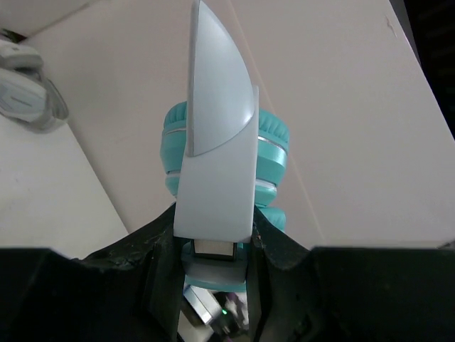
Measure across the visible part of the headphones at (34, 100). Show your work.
True span ~ 17.3 cm
Endpoints: (34, 49), (34, 129)
Span in the image = 129 - 49 = 80 px
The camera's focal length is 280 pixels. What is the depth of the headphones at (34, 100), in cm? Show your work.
Depth = focal length * true span / span in the image = 280 * 17.3 / 80 = 60.5 cm
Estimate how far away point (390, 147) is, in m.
0.756
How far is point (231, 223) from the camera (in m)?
0.097
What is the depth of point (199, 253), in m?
0.105
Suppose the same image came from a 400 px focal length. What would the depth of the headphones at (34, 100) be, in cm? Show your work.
Depth = focal length * true span / span in the image = 400 * 17.3 / 80 = 86.5 cm
